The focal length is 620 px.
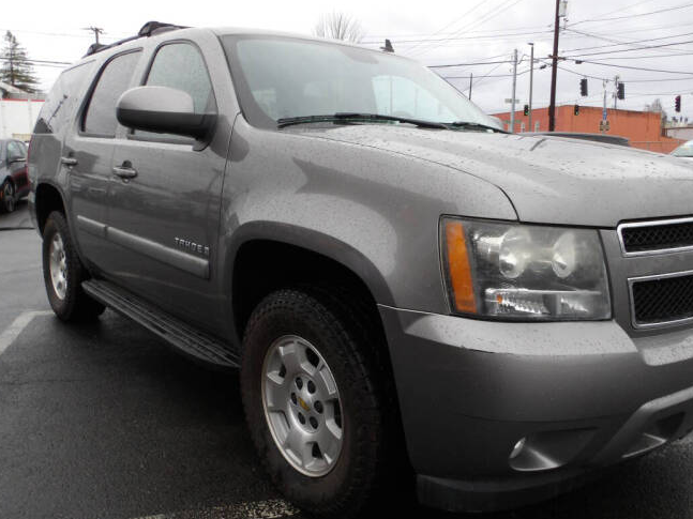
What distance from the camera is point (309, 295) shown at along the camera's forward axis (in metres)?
2.07

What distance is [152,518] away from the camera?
2.25 m

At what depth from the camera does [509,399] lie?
1565 millimetres

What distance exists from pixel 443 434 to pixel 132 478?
4.70ft

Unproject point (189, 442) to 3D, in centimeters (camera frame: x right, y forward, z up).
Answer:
(-70, 283, -82)

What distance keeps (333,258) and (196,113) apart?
3.34ft

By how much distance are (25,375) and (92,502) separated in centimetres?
164

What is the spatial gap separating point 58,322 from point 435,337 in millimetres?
3947

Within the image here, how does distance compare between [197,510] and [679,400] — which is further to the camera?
[197,510]

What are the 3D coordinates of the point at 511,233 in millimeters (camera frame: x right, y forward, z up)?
(444, 1657, 69)

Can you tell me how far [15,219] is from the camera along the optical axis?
1160 centimetres

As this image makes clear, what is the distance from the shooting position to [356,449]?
1910 millimetres

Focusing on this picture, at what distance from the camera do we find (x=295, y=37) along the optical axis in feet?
10.2

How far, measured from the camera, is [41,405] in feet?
10.7

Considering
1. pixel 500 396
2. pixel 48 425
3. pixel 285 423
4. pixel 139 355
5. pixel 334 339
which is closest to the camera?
pixel 500 396

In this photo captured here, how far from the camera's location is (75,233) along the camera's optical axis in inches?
156

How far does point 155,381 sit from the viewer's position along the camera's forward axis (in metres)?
3.57

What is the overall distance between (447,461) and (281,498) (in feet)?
3.00

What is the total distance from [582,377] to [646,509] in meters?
1.05

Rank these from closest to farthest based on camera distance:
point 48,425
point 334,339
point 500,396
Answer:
point 500,396
point 334,339
point 48,425

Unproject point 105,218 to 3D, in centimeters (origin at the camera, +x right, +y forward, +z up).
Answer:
(-130, 342, 22)

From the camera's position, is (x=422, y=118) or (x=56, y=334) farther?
(x=56, y=334)
